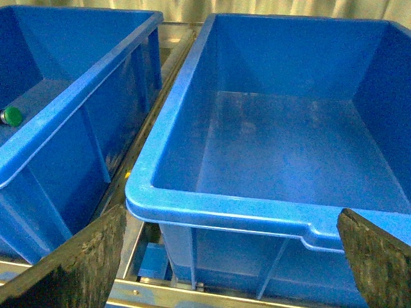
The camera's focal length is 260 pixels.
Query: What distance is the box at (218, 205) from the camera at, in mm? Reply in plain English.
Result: I'd estimate 153 mm.
